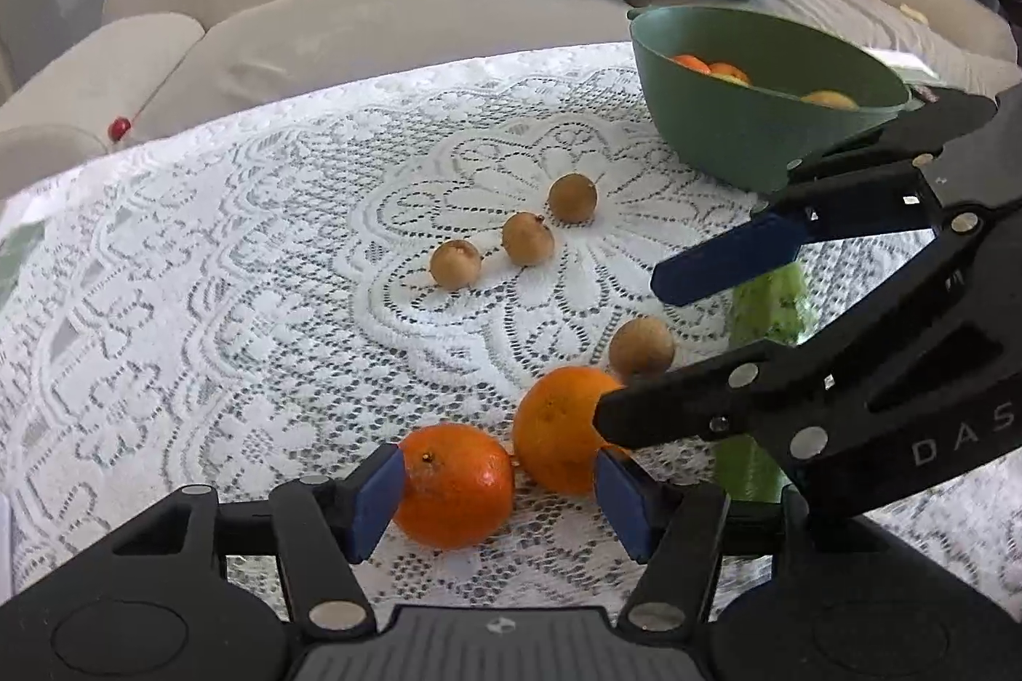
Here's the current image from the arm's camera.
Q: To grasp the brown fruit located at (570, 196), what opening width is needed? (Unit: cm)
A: 2.7 cm wide.
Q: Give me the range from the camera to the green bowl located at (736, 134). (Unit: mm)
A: The green bowl located at (736, 134) sits about 270 mm away.
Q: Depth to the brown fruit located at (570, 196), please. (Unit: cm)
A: I'd estimate 28.8 cm.
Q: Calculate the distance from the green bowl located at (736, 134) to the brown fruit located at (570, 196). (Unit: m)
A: They're about 0.103 m apart.
